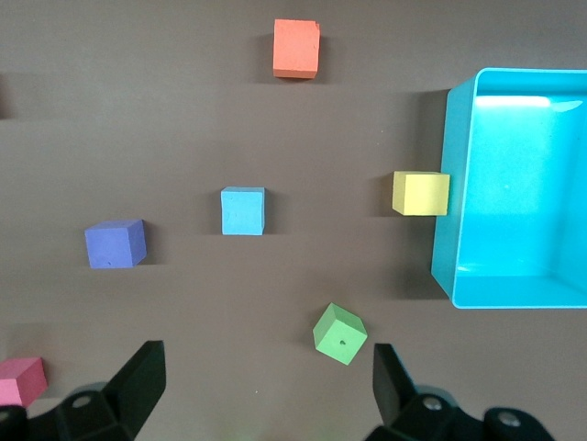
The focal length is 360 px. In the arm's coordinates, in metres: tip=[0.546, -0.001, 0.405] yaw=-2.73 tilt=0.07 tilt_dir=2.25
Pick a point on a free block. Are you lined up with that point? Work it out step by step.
Free block: at (115, 243)
Where the gripper would land: (281, 212)
Gap right in the image ≈ -0.241 m
Gap up in the image ≈ -0.032 m
Image right, in the arm's axes = (cos(yaw), sin(yaw)) = (cos(-2.73), sin(-2.73)) = (-0.916, -0.400)
Image up, in the arm's axes = (-sin(yaw), cos(yaw)) = (0.400, -0.916)
Move = gap right × image right + gap up × image up = -0.241 × (-0.916, -0.400) + (-0.032) × (0.400, -0.916) = (0.208, 0.126) m
New position = tip + move = (0.546, -0.001) + (0.208, 0.126) = (0.754, 0.125) m
Distance to move = √(0.208² + 0.126²) = 0.243 m
Lined up (within 0.02 m)? 0.243 ≥ 0.02, so no
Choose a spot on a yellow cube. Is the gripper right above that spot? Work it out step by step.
Yellow cube: at (420, 192)
Where the gripper would land: (281, 212)
Gap right in the image ≈ 0.201 m
Gap up in the image ≈ 0.035 m
Image right, in the arm's axes = (cos(yaw), sin(yaw)) = (cos(-2.73), sin(-2.73)) = (-0.916, -0.400)
Image up, in the arm's axes = (-sin(yaw), cos(yaw)) = (0.400, -0.916)
Move = gap right × image right + gap up × image up = 0.201 × (-0.916, -0.400) + 0.035 × (0.400, -0.916) = (-0.170, -0.112) m
New position = tip + move = (0.546, -0.001) + (-0.170, -0.112) = (0.376, -0.113) m
Distance to move = √((-0.170)² + (-0.112)²) = 0.204 m
Lined up (within 0.02 m)? 0.204 ≥ 0.02, so no
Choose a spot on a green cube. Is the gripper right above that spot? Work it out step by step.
Green cube: at (339, 331)
Where the gripper would land: (281, 212)
Gap right in the image ≈ 0.086 m
Gap up in the image ≈ -0.180 m
Image right, in the arm's axes = (cos(yaw), sin(yaw)) = (cos(-2.73), sin(-2.73)) = (-0.916, -0.400)
Image up, in the arm's axes = (-sin(yaw), cos(yaw)) = (0.400, -0.916)
Move = gap right × image right + gap up × image up = 0.086 × (-0.916, -0.400) + (-0.180) × (0.400, -0.916) = (-0.151, 0.130) m
New position = tip + move = (0.546, -0.001) + (-0.151, 0.130) = (0.395, 0.129) m
Distance to move = √((-0.151)² + 0.130²) = 0.199 m
Lined up (within 0.02 m)? 0.199 ≥ 0.02, so no
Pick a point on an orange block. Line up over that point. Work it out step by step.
Orange block: at (296, 40)
Where the gripper would land: (281, 212)
Gap right in the image ≈ 0.025 m
Gap up in the image ≈ 0.236 m
Image right, in the arm's axes = (cos(yaw), sin(yaw)) = (cos(-2.73), sin(-2.73)) = (-0.916, -0.400)
Image up, in the arm's axes = (-sin(yaw), cos(yaw)) = (0.400, -0.916)
Move = gap right × image right + gap up × image up = 0.025 × (-0.916, -0.400) + 0.236 × (0.400, -0.916) = (0.071, -0.226) m
New position = tip + move = (0.546, -0.001) + (0.071, -0.226) = (0.617, -0.227) m
Distance to move = √(0.071² + (-0.226)²) = 0.237 m
Lined up before the move (within 0.02 m)? 0.237 ≥ 0.02, so no
